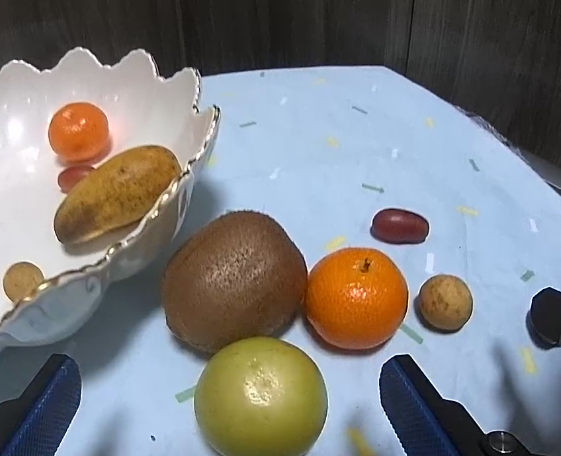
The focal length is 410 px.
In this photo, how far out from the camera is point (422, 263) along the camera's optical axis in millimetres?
217

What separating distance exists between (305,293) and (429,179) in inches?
6.06

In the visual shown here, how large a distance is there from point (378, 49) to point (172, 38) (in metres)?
0.35

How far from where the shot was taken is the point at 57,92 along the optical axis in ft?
0.93

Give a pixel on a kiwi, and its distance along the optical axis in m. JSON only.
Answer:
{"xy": [234, 286], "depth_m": 0.152}

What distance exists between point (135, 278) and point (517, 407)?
0.20 meters

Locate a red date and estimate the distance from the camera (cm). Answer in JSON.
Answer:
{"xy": [399, 226], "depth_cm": 22.4}

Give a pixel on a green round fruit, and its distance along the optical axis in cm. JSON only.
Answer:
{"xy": [260, 403], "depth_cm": 11.8}

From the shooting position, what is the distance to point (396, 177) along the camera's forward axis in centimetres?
27.8

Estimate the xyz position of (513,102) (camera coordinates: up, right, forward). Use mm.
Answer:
(143, 269, 394)

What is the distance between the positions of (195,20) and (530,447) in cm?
68.3

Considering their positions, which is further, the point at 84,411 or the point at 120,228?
the point at 120,228

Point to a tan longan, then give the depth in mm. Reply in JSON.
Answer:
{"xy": [444, 303], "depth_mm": 175}

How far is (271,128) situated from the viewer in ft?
1.05

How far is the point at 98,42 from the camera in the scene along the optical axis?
19.95 inches

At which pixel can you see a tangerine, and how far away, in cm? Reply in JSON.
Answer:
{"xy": [77, 132], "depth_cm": 24.9}

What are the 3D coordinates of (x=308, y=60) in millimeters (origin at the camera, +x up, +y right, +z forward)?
(231, 43, 530)

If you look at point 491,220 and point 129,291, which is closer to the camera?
point 129,291

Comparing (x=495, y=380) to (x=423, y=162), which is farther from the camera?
(x=423, y=162)

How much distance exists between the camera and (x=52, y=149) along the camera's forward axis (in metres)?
0.26

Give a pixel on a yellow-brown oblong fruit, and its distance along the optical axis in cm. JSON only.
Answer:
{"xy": [119, 194], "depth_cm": 18.9}

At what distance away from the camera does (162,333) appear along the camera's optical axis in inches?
7.09

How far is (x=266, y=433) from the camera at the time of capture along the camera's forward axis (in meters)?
0.12
